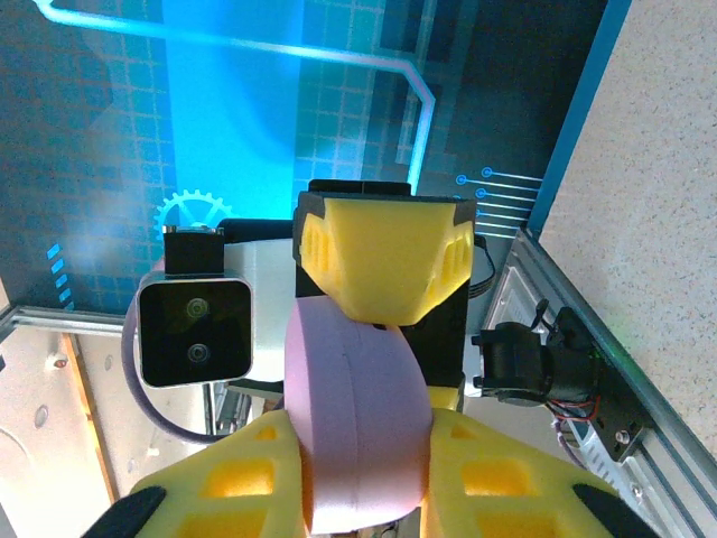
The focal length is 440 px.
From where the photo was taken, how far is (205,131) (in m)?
0.685

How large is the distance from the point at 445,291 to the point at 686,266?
1.359 ft

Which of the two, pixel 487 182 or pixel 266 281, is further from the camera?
pixel 487 182

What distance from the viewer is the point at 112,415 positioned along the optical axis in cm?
326.3

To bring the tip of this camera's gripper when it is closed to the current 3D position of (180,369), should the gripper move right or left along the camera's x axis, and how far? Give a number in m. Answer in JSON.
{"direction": "left", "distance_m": 0.070}

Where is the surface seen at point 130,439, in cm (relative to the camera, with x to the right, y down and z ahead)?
(-179.9, 130.4, 340.5)

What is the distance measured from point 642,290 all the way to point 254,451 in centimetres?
50.5

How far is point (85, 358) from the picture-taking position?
293.3 centimetres

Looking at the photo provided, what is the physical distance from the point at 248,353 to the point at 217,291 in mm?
28

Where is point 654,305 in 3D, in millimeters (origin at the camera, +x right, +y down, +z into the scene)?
(301, 33, 444)

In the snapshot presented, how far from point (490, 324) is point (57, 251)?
81.9 cm

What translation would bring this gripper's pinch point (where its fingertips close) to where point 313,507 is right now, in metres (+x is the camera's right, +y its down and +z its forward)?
(-0.010, 0.007, -0.016)

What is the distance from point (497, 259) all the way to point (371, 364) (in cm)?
77.2

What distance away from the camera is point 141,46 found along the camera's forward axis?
62.0 centimetres

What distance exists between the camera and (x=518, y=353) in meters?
0.481

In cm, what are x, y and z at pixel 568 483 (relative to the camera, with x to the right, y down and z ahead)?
(3.0, 3.0, 6.2)

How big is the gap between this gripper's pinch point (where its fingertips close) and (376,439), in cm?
1.5

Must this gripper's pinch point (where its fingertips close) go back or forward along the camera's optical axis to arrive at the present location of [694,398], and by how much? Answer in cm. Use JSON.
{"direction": "forward", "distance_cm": 29.5}

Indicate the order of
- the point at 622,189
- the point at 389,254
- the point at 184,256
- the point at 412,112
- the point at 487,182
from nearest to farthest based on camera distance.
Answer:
the point at 389,254, the point at 184,256, the point at 622,189, the point at 412,112, the point at 487,182

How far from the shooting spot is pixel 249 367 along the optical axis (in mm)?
176

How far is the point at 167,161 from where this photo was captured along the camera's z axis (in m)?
0.708

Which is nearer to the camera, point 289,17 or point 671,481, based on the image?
point 671,481

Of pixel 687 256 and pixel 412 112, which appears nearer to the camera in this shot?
pixel 687 256

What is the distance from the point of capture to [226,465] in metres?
0.070

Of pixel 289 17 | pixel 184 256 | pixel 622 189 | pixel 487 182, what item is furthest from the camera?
pixel 487 182

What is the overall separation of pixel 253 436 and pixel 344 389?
1.8 cm

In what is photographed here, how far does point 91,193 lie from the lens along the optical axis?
73.3 centimetres
